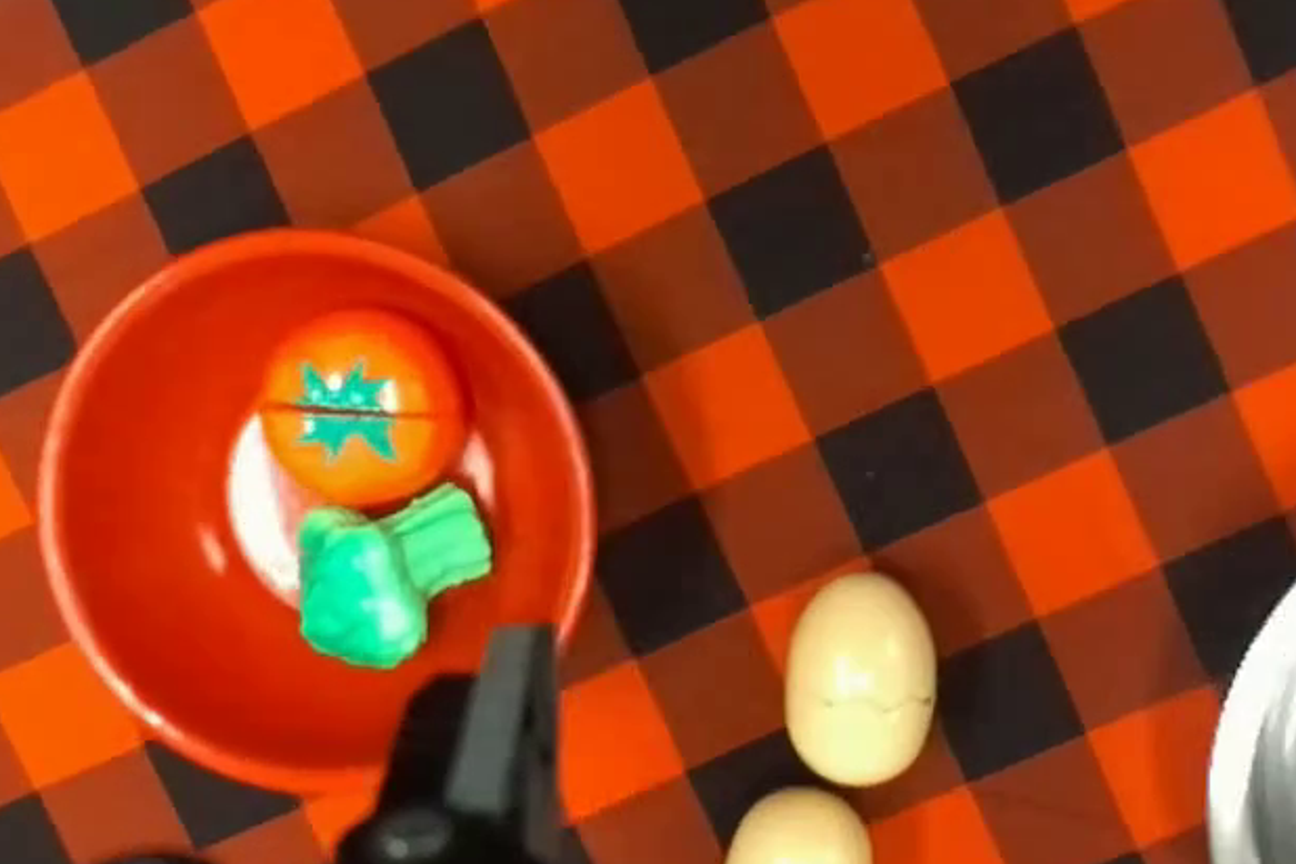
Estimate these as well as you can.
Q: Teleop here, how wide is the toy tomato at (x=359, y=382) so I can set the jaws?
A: 57 millimeters.
